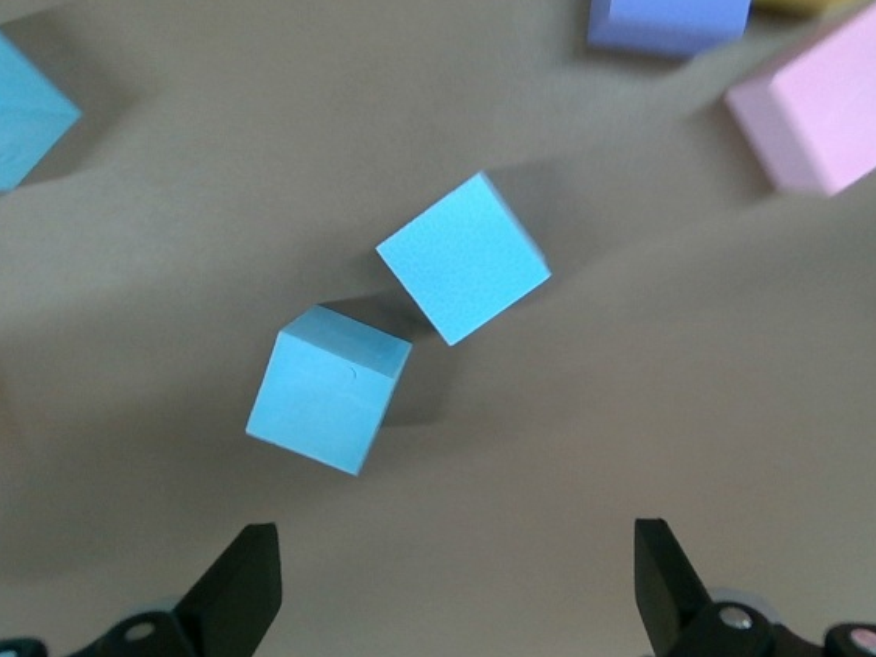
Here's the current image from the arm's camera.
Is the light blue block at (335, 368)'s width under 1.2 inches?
no
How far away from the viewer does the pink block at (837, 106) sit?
about 27.0 centimeters
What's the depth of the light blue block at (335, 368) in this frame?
about 29.9 centimeters
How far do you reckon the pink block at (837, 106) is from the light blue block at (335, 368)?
about 26.5 centimeters
